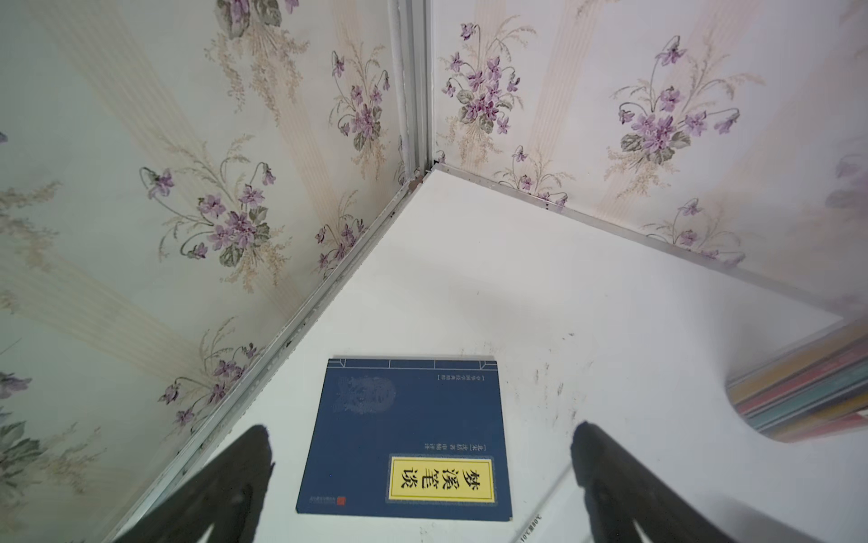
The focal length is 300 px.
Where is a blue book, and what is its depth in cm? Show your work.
Position in the image: (408, 444)
Edges: (313, 434), (504, 441)
Span in the image = sqrt((504 - 313)**2 + (441 - 434)**2) = 191 px
Actual span ~ 18.2 cm
Distance from the camera = focal length * actual span / span in the image = 300 * 18.2 / 191 = 28.6 cm
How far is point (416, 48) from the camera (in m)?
0.42
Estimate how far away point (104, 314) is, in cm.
23.5
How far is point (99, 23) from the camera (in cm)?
17.9
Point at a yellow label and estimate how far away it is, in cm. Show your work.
Position in the image: (423, 479)
Edges: (389, 478), (492, 480)
Span in the image = sqrt((492 - 389)**2 + (480 - 478)**2) = 103 px
Actual span ~ 9.0 cm
Distance from the camera = focal length * actual span / span in the image = 300 * 9.0 / 103 = 26.2 cm
